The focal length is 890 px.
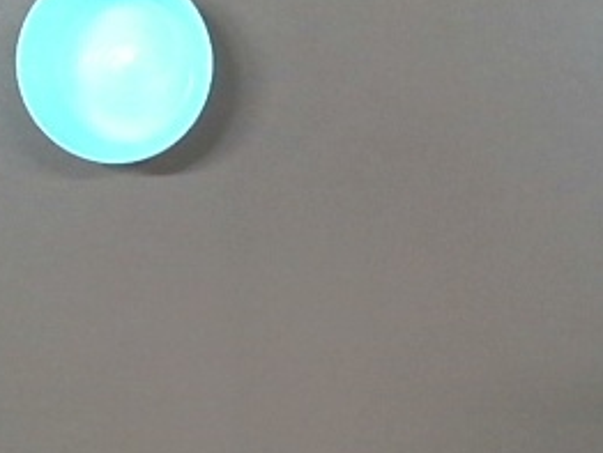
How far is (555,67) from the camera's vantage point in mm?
573

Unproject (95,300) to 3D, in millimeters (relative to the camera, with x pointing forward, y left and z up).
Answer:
(586, 137, -49)

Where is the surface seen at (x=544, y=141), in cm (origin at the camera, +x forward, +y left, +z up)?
(57.7, -15.5, 5.4)

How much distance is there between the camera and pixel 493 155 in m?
0.578

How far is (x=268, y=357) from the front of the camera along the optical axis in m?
0.588

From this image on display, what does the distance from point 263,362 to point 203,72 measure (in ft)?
0.630

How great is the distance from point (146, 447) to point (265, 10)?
29.9 centimetres

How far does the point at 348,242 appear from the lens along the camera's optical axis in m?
0.582

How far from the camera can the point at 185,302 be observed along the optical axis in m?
0.586

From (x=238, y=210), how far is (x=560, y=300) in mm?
217

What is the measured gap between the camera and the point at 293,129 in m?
0.578

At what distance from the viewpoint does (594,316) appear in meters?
0.585

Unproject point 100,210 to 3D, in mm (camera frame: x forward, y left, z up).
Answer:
(582, 133, 10)

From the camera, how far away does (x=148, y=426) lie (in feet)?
1.943

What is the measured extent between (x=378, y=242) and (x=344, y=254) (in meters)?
0.024

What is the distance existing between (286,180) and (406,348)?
135 mm

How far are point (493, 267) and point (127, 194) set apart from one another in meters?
0.243

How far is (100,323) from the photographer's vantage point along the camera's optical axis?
587 mm
